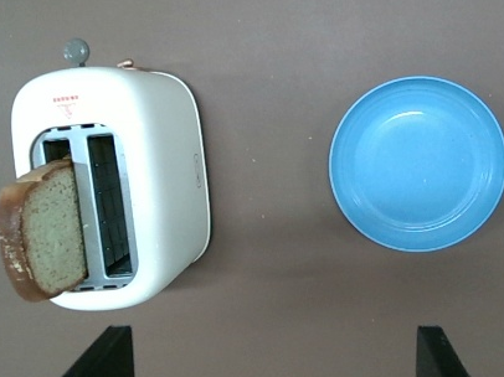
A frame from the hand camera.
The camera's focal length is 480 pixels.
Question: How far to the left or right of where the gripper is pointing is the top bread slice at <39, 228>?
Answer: Left by 19.9 cm

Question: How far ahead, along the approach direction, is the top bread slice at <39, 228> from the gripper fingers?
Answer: 20.9 cm

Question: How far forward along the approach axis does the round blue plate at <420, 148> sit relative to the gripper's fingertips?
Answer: 39.1 cm

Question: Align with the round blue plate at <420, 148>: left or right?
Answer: Right

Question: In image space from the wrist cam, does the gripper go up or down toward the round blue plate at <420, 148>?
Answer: Up

